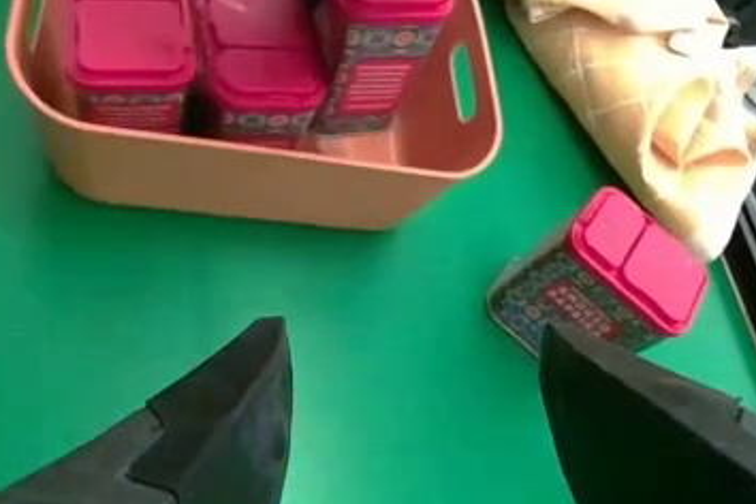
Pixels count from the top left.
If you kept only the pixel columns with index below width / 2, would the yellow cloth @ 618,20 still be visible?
No.
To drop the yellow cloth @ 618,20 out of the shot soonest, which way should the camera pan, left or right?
Left.
